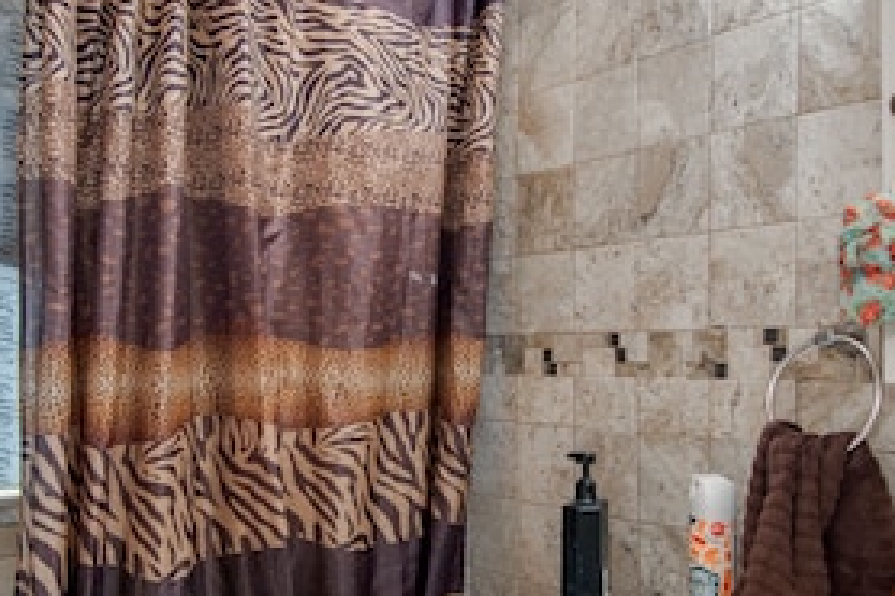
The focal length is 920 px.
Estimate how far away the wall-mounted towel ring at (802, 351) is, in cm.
124.7
